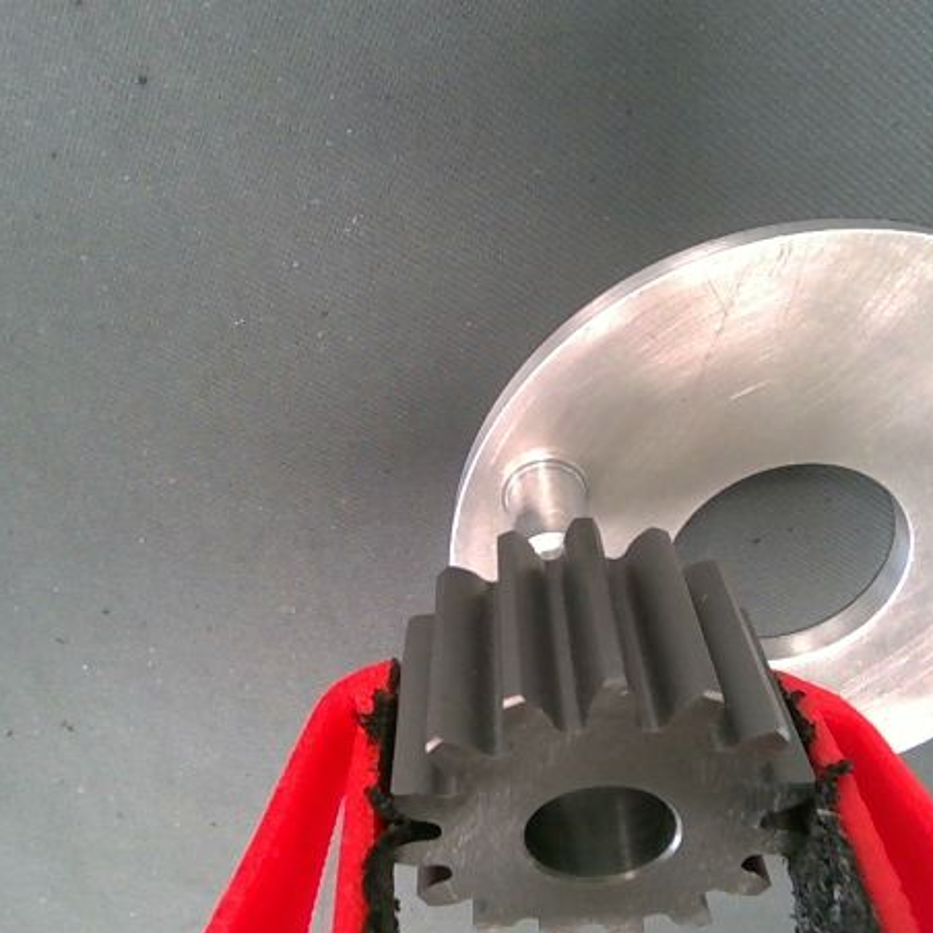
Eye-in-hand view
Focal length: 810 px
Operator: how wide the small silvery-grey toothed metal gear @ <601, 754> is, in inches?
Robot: Maybe 1.4 inches.
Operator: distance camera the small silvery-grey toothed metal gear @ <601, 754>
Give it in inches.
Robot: Looks like 2.8 inches.
